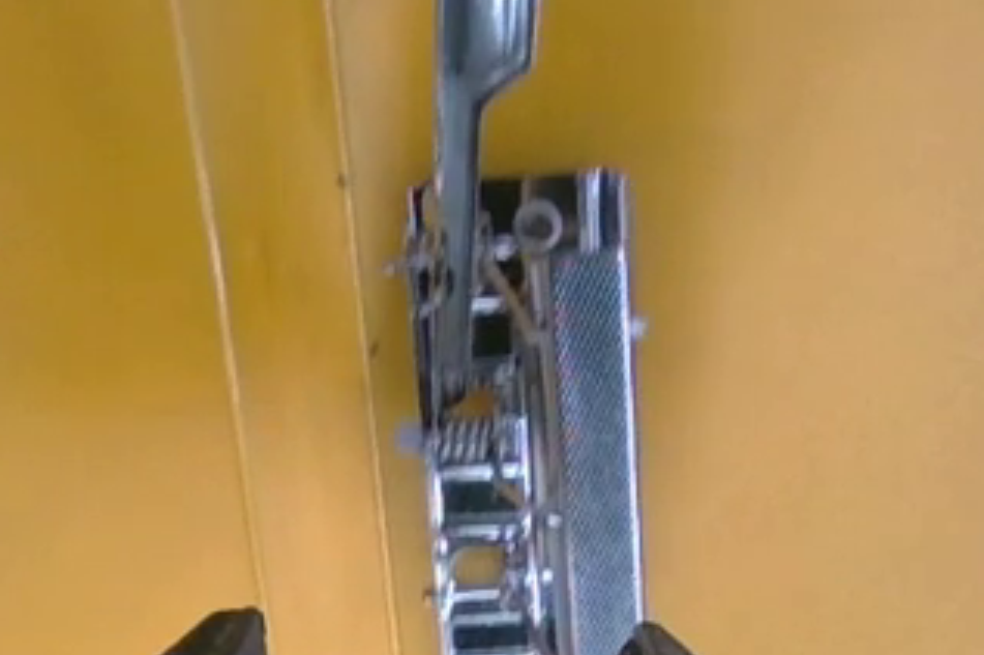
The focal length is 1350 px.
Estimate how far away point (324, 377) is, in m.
0.182
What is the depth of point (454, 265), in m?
0.170
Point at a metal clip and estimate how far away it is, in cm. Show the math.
Position in the image: (510, 237)
Edge pixels: (419, 388), (630, 373)
Apparent span = sqrt((630 - 419)^2 + (388 - 373)^2) = 212 px
Real span: about 2.8 cm
Distance = focal length * real span / apparent span = 1350 * 2.8 / 212 = 17.8 cm
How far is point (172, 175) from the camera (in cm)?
16.8
